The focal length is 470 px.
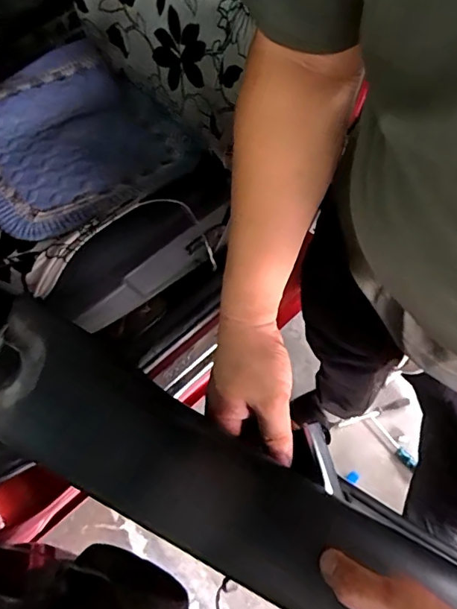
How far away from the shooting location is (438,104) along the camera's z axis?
0.705 ft

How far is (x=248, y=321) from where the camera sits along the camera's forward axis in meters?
0.394

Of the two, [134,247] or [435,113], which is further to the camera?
[134,247]

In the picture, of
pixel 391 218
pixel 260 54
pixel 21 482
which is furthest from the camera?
pixel 21 482

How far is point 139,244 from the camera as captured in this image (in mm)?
848

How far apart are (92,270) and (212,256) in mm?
282

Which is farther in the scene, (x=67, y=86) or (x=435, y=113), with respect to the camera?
(x=67, y=86)

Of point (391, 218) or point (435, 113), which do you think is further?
point (391, 218)

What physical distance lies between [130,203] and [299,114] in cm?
54.9

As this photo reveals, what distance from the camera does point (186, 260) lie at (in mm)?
956

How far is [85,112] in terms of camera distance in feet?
3.213

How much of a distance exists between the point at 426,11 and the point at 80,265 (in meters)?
0.691

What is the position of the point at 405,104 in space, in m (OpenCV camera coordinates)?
(0.092, -0.104, 0.235)

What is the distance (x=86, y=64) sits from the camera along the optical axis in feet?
3.166

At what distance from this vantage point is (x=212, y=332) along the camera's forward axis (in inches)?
39.42

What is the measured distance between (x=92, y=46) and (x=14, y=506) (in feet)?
3.059

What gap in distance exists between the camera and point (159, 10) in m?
0.824

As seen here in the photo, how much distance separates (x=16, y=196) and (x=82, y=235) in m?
0.174

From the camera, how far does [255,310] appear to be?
0.399 meters

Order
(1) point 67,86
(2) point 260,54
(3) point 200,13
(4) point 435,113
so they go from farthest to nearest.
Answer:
1. (1) point 67,86
2. (3) point 200,13
3. (2) point 260,54
4. (4) point 435,113

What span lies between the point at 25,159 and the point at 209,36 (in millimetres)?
435

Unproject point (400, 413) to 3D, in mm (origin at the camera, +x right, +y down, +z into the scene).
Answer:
(435, 270, 1232)

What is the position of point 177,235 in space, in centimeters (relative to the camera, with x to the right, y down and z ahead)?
(-10.0, -13.4, 88.7)
